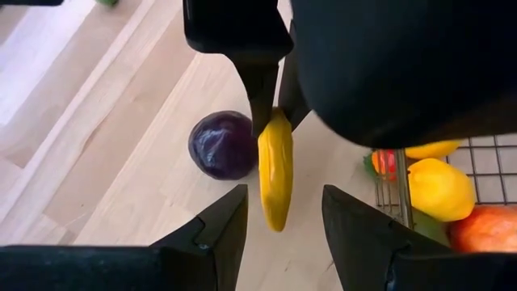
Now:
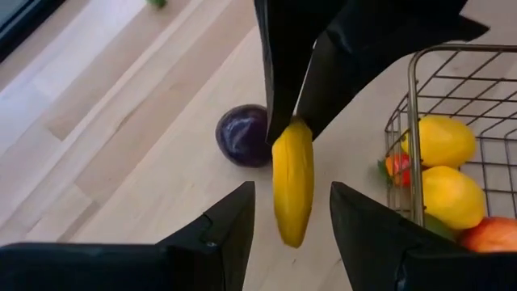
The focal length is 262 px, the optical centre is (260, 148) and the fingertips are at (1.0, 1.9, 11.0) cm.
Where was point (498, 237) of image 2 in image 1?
[488, 229]
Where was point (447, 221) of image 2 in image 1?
[437, 216]
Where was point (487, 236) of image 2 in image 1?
[478, 228]
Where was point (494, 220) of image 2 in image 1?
[484, 210]
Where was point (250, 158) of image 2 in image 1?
[227, 171]
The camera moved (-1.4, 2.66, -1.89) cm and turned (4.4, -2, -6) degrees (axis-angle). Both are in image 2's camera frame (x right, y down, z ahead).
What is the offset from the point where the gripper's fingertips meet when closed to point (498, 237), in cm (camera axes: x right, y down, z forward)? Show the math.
Match in image 1: (488, 229)
Lens distortion: small
With the camera's turn undone = (488, 229) rotated by (-4.4, 2, 6) degrees = (501, 280)
Parallax in y = 280 - 237 = 43 px
Pixels from centre = 280 - 148 = 132 px
Depth = (focal length * move down - pixels from centre * move ahead) / parallax = (262 * 2.66 - 132 * (-1.89)) / 43 = (696.92 - (-249.48)) / 43 = 946.4 / 43 = 22.0 cm
Right of the camera: about 20.2 cm
Down from the camera: about 7.6 cm
Offset = (right, down, depth) - fingertips = (20.2, 7.6, 22.0) - (1.0, 1.9, 11.0) = (19.2, 5.7, 11.0) cm
Would closing now pinch that exact spot? no
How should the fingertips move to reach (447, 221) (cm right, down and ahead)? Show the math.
Match in image 1: (437, 216)
Lens distortion: small
With the camera's turn undone = (437, 216) rotated by (-4.4, 2, 6) degrees = (446, 260)
Parallax in y = 260 - 221 = 39 px
Pixels from centre = 260 - 148 = 112 px
Depth = (focal length * move down - pixels from centre * move ahead) / parallax = (262 * 2.66 - 112 * (-1.89)) / 39 = (696.92 - (-211.68)) / 39 = 908.6 / 39 = 23.3 cm
Right of the camera: about 16.9 cm
Down from the camera: about 6.6 cm
Offset = (right, down, depth) - fingertips = (16.9, 6.6, 23.3) - (1.0, 1.9, 11.0) = (15.9, 4.7, 12.3) cm
Would closing now pinch that exact spot? no
